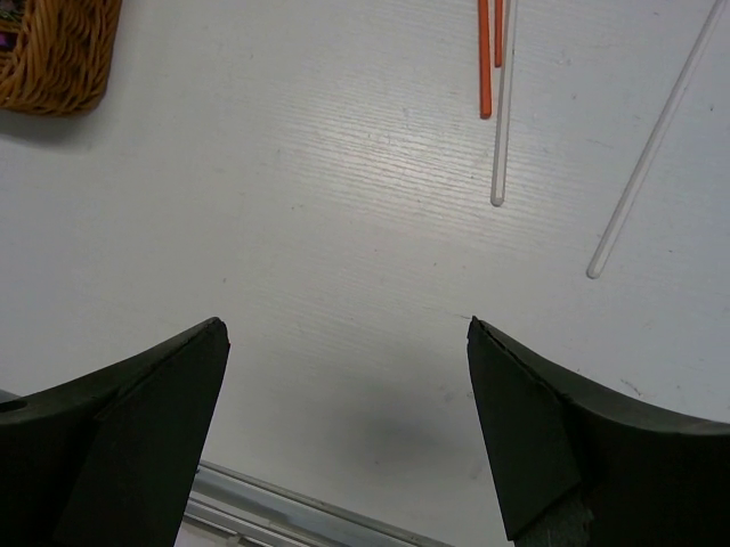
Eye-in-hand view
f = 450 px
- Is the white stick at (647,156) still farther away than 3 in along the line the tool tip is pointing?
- Yes.
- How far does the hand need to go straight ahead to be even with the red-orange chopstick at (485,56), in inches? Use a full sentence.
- Along where the gripper points, the separation between its tips and the red-orange chopstick at (485,56) is 8.4 in.
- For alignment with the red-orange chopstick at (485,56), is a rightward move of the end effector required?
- Yes.
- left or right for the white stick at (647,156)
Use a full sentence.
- Relative to the end effector, the white stick at (647,156) falls on the right.
